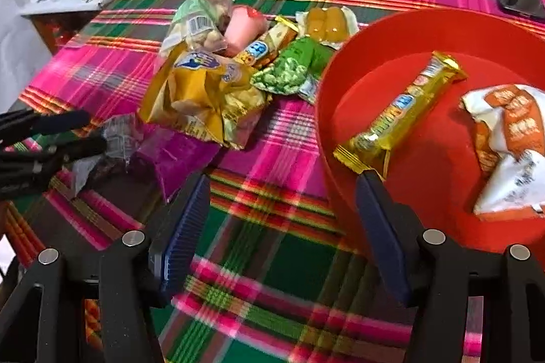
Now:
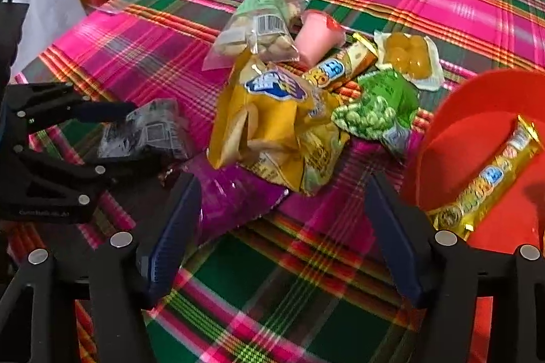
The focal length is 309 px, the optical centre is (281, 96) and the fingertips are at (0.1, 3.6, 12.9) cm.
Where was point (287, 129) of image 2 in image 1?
[198, 89]
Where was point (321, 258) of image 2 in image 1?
[264, 201]
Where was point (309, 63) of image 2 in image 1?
[237, 49]
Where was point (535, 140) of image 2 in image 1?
[451, 67]
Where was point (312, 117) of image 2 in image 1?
[226, 82]
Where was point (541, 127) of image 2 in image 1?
[461, 58]
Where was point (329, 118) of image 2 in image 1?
[248, 83]
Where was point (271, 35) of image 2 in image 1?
[202, 33]
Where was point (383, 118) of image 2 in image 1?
[296, 74]
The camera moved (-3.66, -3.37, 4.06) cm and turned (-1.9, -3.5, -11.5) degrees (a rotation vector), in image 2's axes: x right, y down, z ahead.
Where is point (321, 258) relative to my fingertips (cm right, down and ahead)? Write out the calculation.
Same point in image 1: (264, 201)
Lens distortion: too large to triangulate
Depth by eye ≈ 16.4 cm
Right of the camera ≈ 2.4 cm
Down from the camera ≈ 9.6 cm
From the fingertips = (right, down, depth) − fingertips = (2.4, 9.6, 16.4) − (0.1, 3.6, 12.9) = (2.3, 6.0, 3.5) cm
Would closing now pinch that exact spot? no
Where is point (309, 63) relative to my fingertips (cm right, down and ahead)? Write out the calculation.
Same point in image 1: (237, 49)
Lens distortion: small
With the camera's turn undone = (237, 49) rotated by (1.9, 3.5, 11.5) degrees = (267, 33)
Shift in x = 267 − 309 = -42 px
Pixels from centre = 267 − 281 = -14 px
Depth = (focal length × move right − pixels from centre × move ahead) ÷ shift = (309 × (-3.66) − (-14) × 4.06) ÷ (-42) = (-1130.94 − (-56.84)) ÷ (-42) = -1074.1 ÷ (-42) = 25.6 cm
Right of the camera = (x − centre x) × depth ÷ focal length = (309 − 281) × 25.6 ÷ 309 = 2.3 cm
Down from the camera = (y − centre y) × depth ÷ focal length = (63 − 96) × 25.6 ÷ 309 = -2.7 cm
From the fingertips = (right, down, depth) − fingertips = (2.3, -2.7, 25.6) − (0.1, 3.6, 12.9) = (2.2, -6.3, 12.7) cm
Would closing now pinch that exact spot? no
